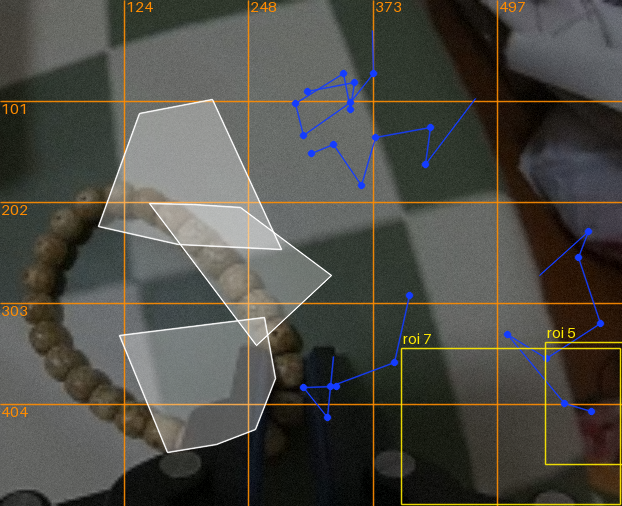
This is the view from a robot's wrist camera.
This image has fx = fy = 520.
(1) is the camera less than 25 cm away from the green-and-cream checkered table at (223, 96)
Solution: yes
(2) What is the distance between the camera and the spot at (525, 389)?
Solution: about 12.8 cm
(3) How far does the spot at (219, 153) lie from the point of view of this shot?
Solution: about 14.5 cm
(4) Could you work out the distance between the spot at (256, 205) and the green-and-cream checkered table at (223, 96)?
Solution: about 3.7 cm
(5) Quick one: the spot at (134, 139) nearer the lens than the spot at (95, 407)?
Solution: no
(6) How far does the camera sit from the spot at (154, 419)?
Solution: about 12.4 cm
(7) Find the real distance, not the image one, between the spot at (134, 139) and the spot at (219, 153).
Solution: about 2.7 cm
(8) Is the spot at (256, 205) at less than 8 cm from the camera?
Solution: no
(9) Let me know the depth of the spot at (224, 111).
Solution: about 14.8 cm
